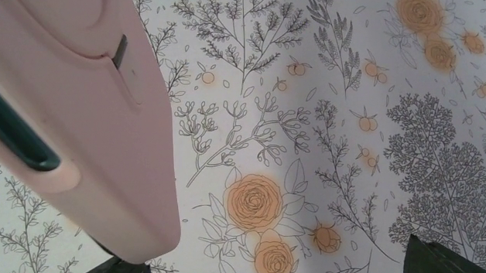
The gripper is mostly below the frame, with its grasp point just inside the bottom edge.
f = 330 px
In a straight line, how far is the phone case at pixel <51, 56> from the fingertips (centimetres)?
7.5cm
